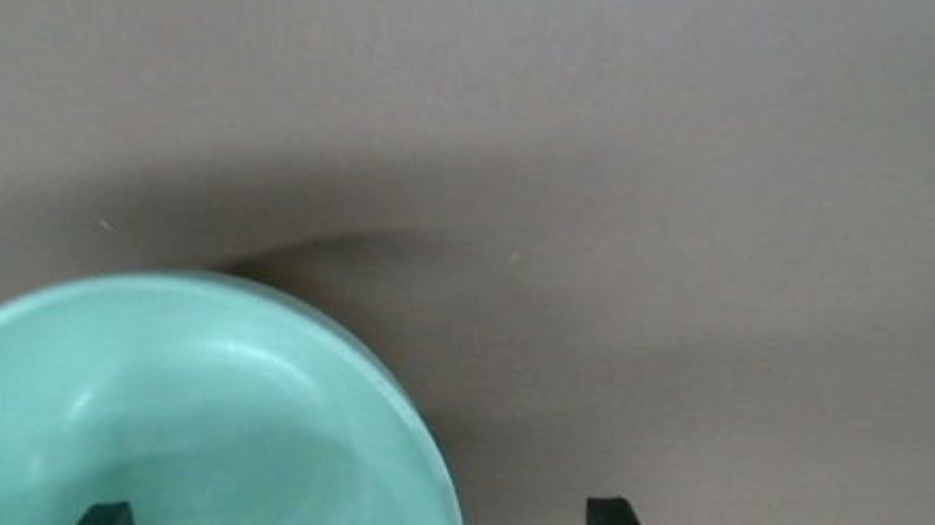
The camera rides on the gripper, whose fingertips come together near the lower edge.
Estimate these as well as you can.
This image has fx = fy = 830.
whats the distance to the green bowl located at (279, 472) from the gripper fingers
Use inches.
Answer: roughly 2.3 inches
